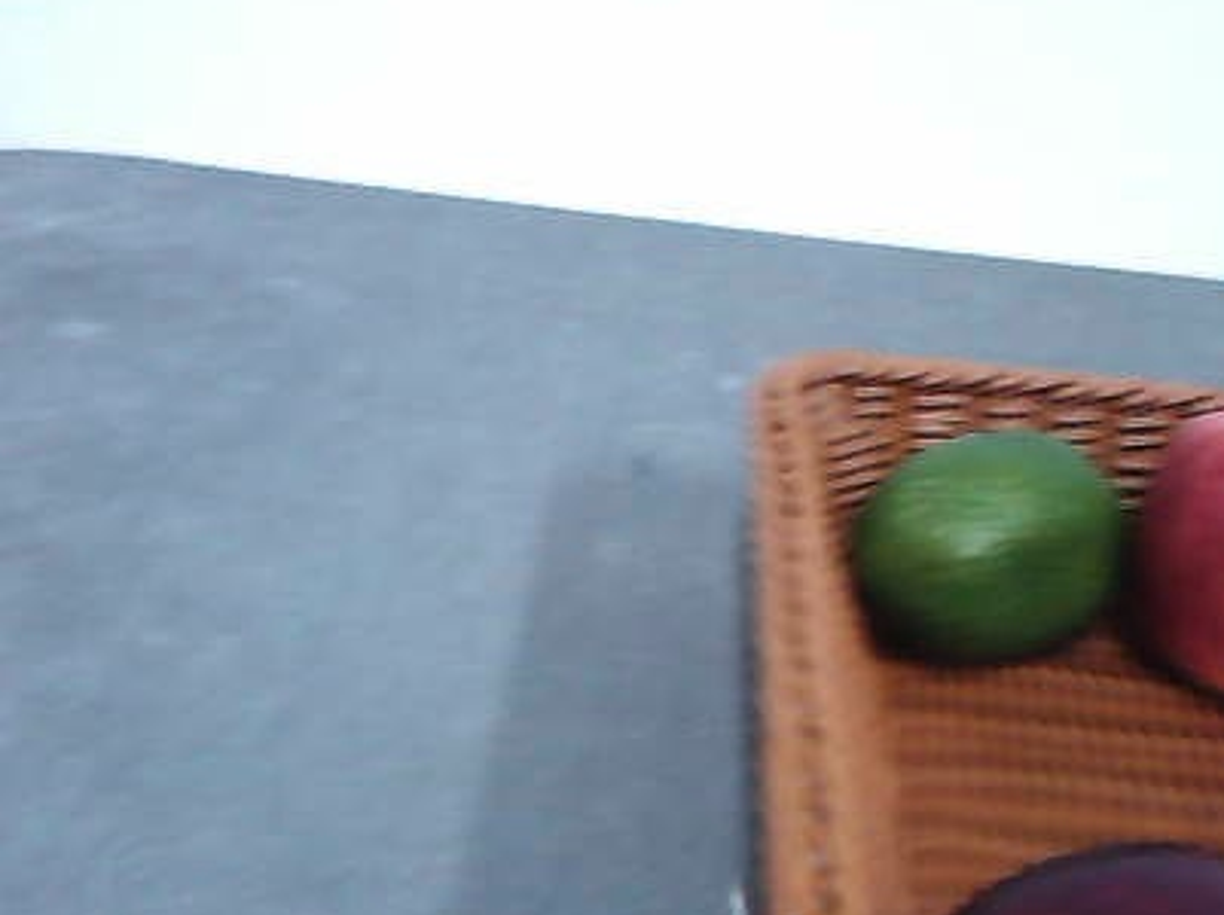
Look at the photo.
To grasp the green fruit at (x=990, y=547), what opening width is needed in inches? Just the number.
=> 2.8
what depth is the green fruit at (x=990, y=547) at
Give it in inches. Just the number.
=> 13.1
